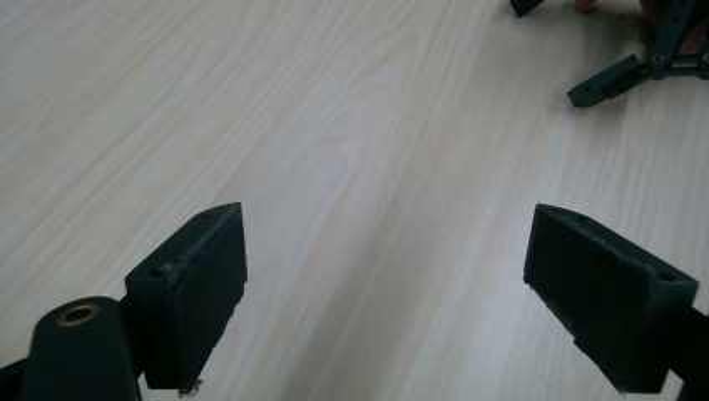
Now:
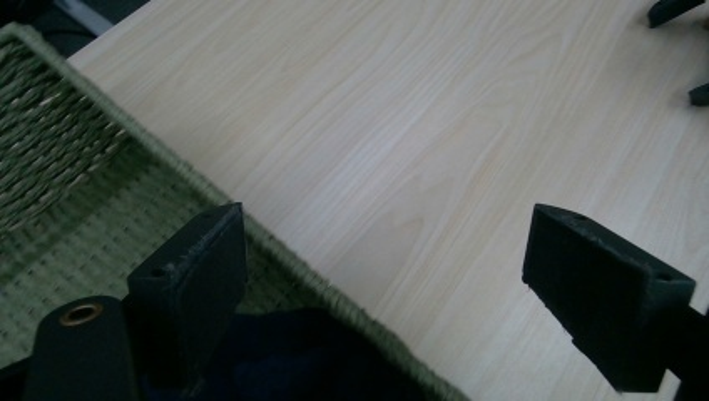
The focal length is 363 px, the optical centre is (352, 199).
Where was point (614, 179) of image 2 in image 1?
[497, 219]
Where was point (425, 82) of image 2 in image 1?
[244, 120]
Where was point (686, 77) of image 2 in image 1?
[564, 73]
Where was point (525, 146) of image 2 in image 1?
[380, 190]
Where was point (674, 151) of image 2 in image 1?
[563, 168]
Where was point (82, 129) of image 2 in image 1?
out of view
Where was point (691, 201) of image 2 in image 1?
hidden
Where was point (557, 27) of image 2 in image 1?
[412, 26]
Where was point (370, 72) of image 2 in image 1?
[168, 116]
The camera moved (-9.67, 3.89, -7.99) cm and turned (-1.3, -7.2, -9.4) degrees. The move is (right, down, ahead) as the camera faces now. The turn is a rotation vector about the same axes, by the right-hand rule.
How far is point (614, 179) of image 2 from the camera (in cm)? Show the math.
Same point in image 1: (497, 219)
Lens distortion: small
With the camera's turn undone = (497, 219) rotated by (1.3, 7.2, 9.4) degrees = (547, 240)
Shift in x = 547 - 614 = -67 px
Pixels from centre = 547 - 352 = 195 px
Depth = (focal length * move right - pixels from centre * move ahead) / shift = (363 * (-9.67) - 195 * (-7.99)) / (-67) = (-3510.21 - (-1558.05)) / (-67) = -1952.16 / (-67) = 29.1 cm
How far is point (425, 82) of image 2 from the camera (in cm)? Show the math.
Same point in image 1: (244, 120)
Lens distortion: small
With the camera's turn undone = (244, 120) rotated by (1.3, 7.2, 9.4) degrees = (306, 101)
Shift in x = 306 - 425 = -119 px
Pixels from centre = 306 - 352 = -46 px
Depth = (focal length * move right - pixels from centre * move ahead) / shift = (363 * (-9.67) - (-46) * (-7.99)) / (-119) = (-3510.21 - 367.54) / (-119) = -3877.75 / (-119) = 32.6 cm
